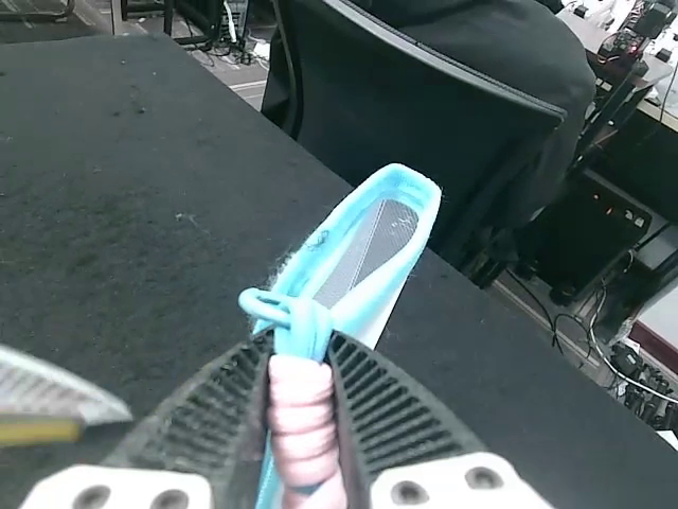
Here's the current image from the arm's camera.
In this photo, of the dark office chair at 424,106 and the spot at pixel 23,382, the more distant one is the dark office chair at 424,106.
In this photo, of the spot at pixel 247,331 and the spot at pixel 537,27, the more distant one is the spot at pixel 537,27.
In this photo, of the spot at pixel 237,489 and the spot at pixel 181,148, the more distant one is the spot at pixel 181,148.
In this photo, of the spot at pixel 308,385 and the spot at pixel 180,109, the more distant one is the spot at pixel 180,109.
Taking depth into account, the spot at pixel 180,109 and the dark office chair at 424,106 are 306 millimeters apart.
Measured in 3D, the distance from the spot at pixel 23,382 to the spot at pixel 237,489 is 118 millimeters.
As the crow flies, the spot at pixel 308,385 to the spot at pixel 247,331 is 280 millimeters.
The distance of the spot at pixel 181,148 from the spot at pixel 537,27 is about 454 millimeters.
